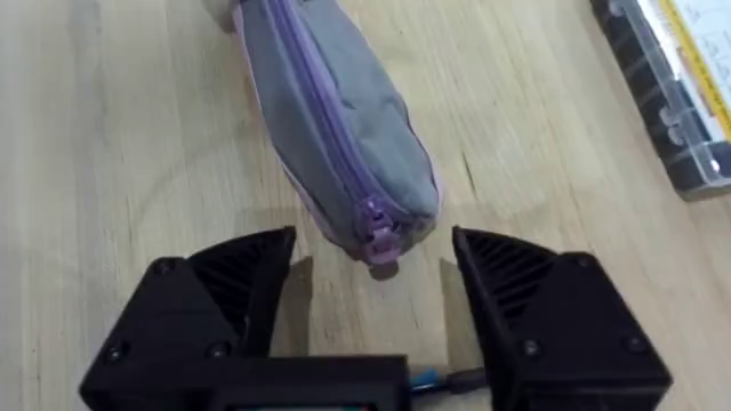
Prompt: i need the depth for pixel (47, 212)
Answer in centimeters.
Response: About 25.9 centimeters

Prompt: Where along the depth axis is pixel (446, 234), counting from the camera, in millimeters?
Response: About 268 millimeters

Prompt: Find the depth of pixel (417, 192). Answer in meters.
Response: About 0.206 meters

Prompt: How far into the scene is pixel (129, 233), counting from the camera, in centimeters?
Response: About 25.8 centimeters

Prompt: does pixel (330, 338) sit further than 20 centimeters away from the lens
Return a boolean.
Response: True

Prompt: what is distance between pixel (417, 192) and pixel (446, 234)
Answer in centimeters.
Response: About 7.2 centimeters

